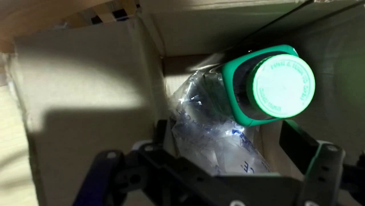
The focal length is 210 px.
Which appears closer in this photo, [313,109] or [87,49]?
[87,49]

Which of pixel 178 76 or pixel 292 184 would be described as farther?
pixel 178 76

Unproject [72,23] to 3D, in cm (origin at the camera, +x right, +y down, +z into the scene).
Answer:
(-18.1, -13.1, 34.1)

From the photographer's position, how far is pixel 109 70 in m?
0.147

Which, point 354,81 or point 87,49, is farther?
point 354,81

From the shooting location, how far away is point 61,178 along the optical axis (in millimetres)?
151

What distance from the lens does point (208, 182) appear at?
82mm

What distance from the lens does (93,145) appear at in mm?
150

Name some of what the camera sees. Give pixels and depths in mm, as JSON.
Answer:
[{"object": "container", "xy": [283, 86], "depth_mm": 170}]

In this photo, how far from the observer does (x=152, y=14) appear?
149mm

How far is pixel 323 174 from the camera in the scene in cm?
8.8

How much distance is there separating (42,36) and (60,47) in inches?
0.53

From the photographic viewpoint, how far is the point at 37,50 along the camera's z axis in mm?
143

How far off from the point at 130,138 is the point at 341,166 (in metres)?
0.123

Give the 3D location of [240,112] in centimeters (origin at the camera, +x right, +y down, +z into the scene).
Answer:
(5.2, 0.8, 19.3)

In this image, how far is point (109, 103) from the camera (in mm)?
148

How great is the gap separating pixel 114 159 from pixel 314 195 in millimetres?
86

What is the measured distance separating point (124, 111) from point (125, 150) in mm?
28
